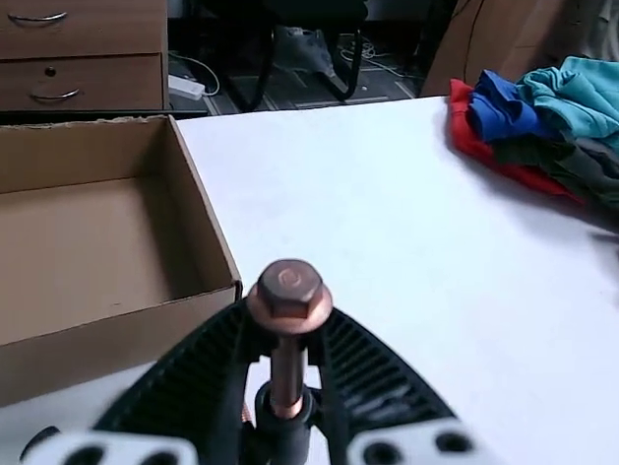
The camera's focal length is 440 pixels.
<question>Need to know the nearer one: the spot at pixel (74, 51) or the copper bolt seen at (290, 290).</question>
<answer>The copper bolt seen at (290, 290).</answer>
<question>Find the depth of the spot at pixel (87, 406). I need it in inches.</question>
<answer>~8.8 in.</answer>
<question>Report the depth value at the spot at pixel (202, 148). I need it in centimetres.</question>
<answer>~39.3 cm.</answer>
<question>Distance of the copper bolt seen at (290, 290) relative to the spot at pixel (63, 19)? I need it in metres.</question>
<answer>~1.066 m.</answer>
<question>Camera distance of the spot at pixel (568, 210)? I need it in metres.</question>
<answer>~0.422 m.</answer>
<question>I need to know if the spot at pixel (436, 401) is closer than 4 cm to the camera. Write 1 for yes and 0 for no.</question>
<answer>0</answer>
